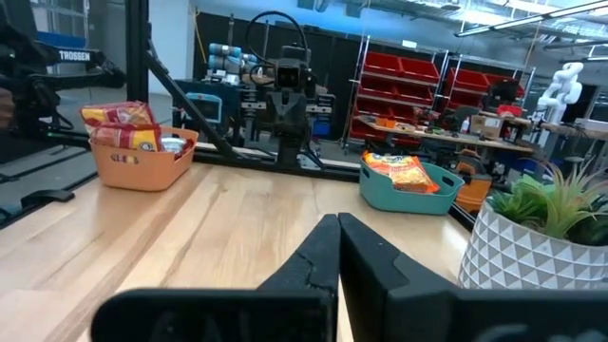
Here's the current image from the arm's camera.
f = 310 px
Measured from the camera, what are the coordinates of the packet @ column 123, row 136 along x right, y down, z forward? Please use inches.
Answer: (-11.3, -2.2, 19.0)
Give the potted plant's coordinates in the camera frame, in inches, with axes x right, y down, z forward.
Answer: (9.2, 3.0, 12.1)
